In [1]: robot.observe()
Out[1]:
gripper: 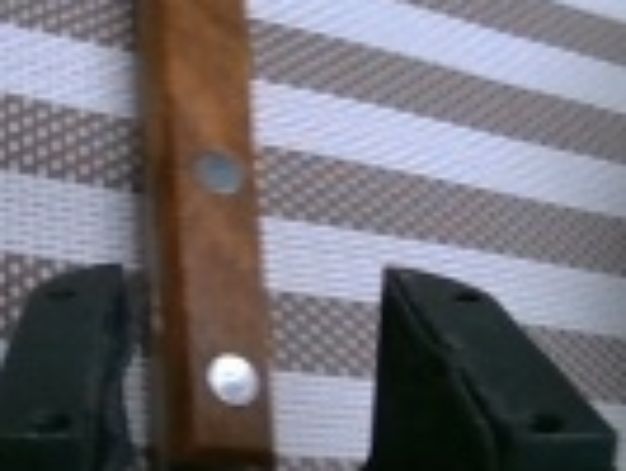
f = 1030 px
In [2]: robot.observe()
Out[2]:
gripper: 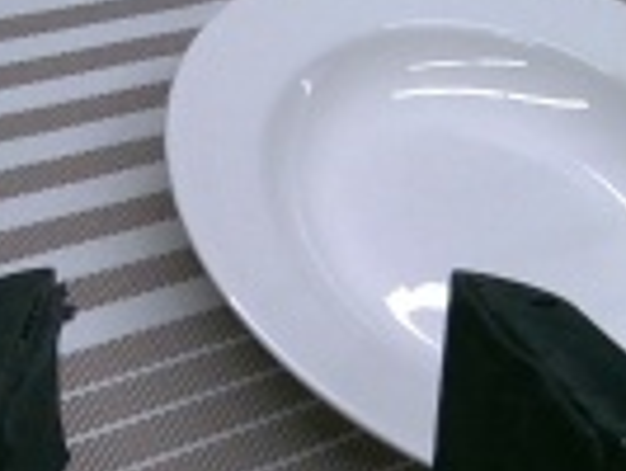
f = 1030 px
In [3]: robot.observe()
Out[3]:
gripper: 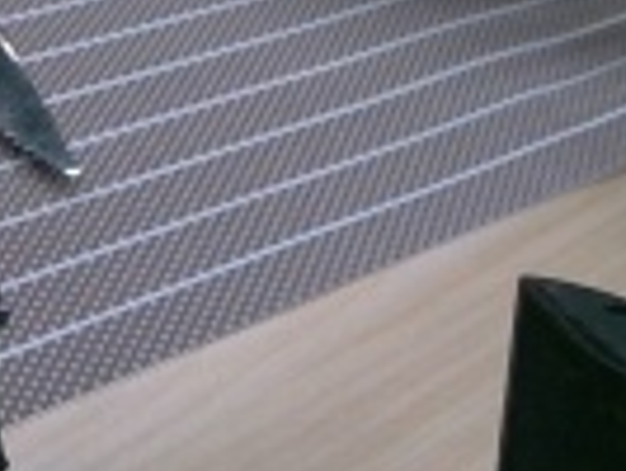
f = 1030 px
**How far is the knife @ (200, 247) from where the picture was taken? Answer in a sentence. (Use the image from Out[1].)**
The distance from the camera to the knife @ (200, 247) is 10.7 cm.

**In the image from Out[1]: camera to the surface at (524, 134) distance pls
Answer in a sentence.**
Measured from the camera, the surface at (524, 134) is 18.0 cm away.

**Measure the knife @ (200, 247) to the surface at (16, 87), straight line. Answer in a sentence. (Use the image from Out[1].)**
As the crow flies, the knife @ (200, 247) to the surface at (16, 87) is 4.1 cm.

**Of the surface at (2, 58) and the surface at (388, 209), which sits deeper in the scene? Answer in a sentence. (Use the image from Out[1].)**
Depth comparison of the surface at (2, 58) and the surface at (388, 209): the farther is the surface at (388, 209).

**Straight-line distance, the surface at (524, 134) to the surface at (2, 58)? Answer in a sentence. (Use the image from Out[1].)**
Measured in 3D, the distance from the surface at (524, 134) to the surface at (2, 58) is 9.0 cm.

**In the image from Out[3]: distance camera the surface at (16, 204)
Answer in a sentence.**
The z-distance from the camera to the surface at (16, 204) is 18.8 cm.

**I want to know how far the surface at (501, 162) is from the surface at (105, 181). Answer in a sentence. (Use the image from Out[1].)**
distance from the surface at (501, 162) to the surface at (105, 181) is roughly 7.1 cm

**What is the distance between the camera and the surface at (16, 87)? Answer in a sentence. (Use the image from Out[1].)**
As far as I can tell, the surface at (16, 87) is 13.1 cm from the camera.

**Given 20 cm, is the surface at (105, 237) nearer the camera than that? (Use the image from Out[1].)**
Yes.

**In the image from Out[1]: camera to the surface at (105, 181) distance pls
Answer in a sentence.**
As far as I can tell, the surface at (105, 181) is 13.2 cm from the camera.

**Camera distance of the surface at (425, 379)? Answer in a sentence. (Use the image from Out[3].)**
Along the camera's viewing axis, the surface at (425, 379) is 18.7 cm out.

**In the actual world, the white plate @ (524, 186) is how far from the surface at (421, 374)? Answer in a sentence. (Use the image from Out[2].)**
The segment joining the white plate @ (524, 186) and the surface at (421, 374) has a length of 9.7 cm.

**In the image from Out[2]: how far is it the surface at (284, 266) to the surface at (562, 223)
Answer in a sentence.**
The Euclidean distance from the surface at (284, 266) to the surface at (562, 223) measures 10.7 cm.

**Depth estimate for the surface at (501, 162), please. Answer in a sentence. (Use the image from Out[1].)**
The z-distance from the camera to the surface at (501, 162) is 17.3 cm.

